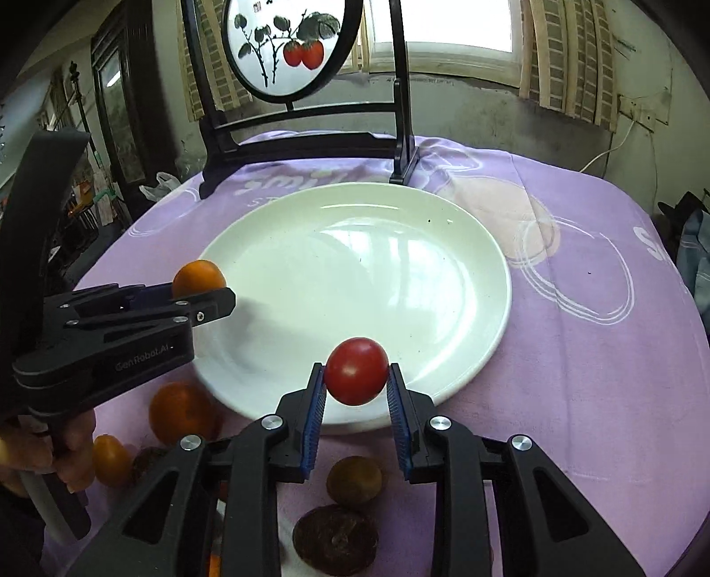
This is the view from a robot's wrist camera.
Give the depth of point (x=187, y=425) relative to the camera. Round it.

12 cm

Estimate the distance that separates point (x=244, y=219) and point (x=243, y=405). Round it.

20 cm

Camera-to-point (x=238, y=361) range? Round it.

17 cm

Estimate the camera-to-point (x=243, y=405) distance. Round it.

13 cm

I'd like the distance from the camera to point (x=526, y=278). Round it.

20 cm

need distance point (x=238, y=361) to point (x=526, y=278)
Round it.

24 cm

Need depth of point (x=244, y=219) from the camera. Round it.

26 cm

